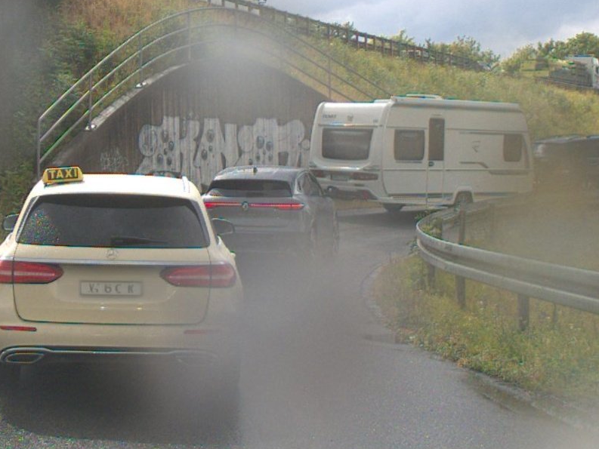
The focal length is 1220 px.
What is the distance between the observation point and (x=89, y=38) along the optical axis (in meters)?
29.9

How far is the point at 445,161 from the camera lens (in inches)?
1119

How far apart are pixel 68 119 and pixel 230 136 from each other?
5159 millimetres

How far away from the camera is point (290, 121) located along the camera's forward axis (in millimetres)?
32528

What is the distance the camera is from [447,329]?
11.7 metres

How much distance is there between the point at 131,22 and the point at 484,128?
31.4ft

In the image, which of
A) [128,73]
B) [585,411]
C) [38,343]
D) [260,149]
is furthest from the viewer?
[260,149]

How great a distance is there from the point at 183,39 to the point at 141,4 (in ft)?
11.5

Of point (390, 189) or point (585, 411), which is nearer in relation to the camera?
point (585, 411)

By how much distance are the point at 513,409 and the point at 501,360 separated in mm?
382

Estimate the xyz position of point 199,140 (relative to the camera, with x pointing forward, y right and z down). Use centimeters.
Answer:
(2984, -246, -196)

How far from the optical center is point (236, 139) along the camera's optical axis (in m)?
31.0

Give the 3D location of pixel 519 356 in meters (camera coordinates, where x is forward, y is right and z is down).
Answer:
(10.17, 1.76, 1.01)

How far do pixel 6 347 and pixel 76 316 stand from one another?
480 mm

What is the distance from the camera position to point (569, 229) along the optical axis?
25.4 meters

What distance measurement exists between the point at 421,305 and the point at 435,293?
185 centimetres

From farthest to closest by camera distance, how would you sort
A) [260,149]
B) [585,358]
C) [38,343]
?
[260,149] → [585,358] → [38,343]

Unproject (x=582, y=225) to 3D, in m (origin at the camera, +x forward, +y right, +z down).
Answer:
(25.82, 5.77, -0.01)

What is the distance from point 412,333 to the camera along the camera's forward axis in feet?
38.8

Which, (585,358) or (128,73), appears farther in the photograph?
(128,73)

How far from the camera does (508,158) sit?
99.5 ft

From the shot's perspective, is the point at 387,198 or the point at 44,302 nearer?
the point at 44,302

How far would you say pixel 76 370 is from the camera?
7677 mm
